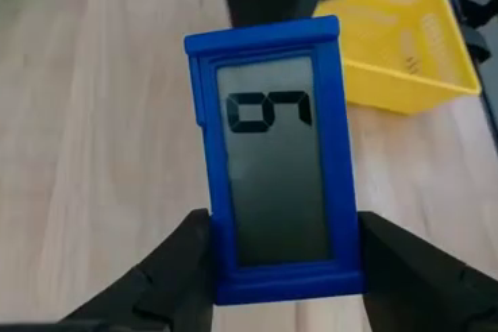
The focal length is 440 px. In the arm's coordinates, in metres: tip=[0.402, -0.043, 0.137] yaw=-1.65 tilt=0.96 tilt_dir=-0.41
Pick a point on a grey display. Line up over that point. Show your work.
Grey display: pixel (273, 153)
Spot straight below the gripper: (282, 226)
Error right in the image: about -0.010 m
Error up in the image: about 0.011 m
Image right, in the arm's axes = (cos(yaw), sin(yaw)) = (cos(-1.65), sin(-1.65)) = (-0.079, -0.997)
Image up, in the arm's axes = (-sin(yaw), cos(yaw)) = (0.997, -0.079)
Move = error right * image right + error up * image up = -0.010 * (-0.079, -0.997) + 0.011 * (0.997, -0.079) = (0.012, 0.009) m
Goal = tip + move = (0.402, -0.043) + (0.012, 0.009) = (0.414, -0.034) m
Length of the move = sqrt(0.012^2 + 0.009^2) = 0.015 m
Already lined up (within 0.02 m)? 0.015 < 0.02, so yes
